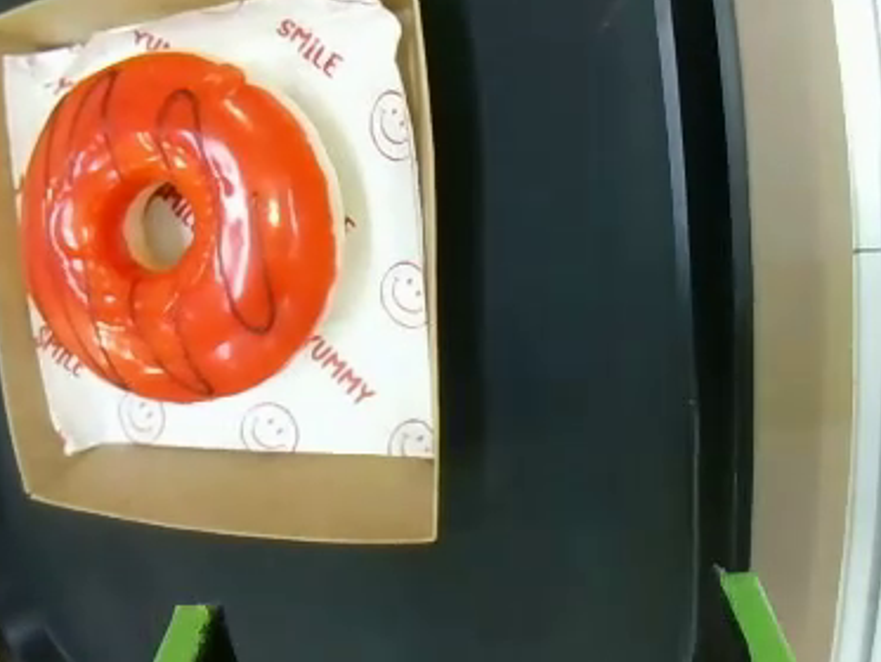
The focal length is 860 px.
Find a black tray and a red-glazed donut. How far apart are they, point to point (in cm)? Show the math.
Black tray: pixel (506, 658), depth ≈ 25.2 cm
Red-glazed donut: pixel (206, 327), depth ≈ 21.3 cm
Gap in the image plane ≈ 13.0 cm
Depth gap = 25.2 - 21.3 = 3.9 cm
Straight-line distance = √(gap in the image plane² + depth gap²) = √(13.0² + 3.9²) = 13.6 cm
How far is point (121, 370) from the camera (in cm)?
22.4
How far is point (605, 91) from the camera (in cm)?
20.9
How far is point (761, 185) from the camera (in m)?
0.198
